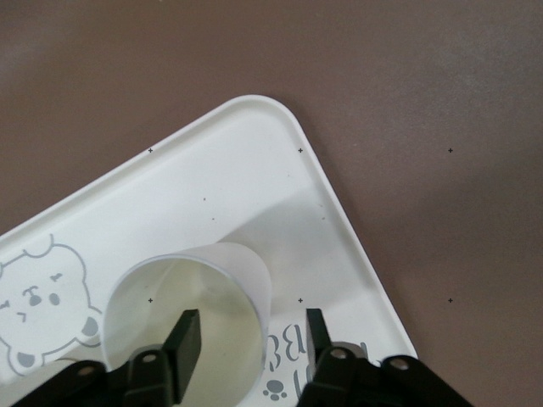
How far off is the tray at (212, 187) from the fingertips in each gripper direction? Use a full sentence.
Relative to the gripper's fingertips, the tray at (212, 187) is positioned 3.1 cm to the left, 6.4 cm up and 6.9 cm forward.
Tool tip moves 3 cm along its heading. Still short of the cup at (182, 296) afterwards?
Yep.
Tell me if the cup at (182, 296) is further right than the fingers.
Nope.
